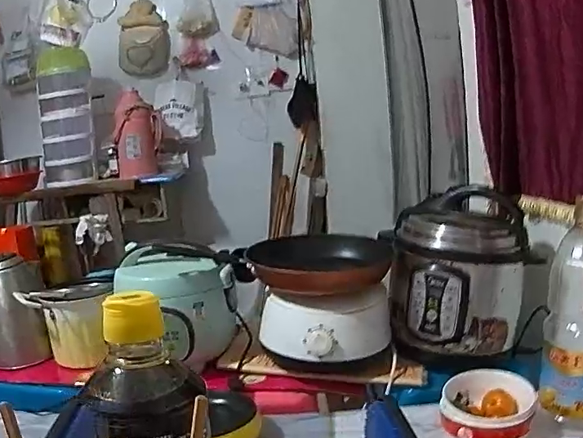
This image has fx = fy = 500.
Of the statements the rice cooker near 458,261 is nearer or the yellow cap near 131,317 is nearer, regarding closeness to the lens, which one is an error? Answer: the rice cooker is nearer
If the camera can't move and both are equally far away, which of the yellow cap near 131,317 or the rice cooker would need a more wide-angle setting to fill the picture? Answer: the rice cooker
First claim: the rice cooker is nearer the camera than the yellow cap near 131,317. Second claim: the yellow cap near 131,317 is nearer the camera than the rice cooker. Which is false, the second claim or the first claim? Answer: the first claim
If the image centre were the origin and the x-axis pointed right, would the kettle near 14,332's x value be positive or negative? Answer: negative
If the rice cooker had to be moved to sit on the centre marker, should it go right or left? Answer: left
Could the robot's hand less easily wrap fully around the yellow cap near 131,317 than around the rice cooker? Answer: no
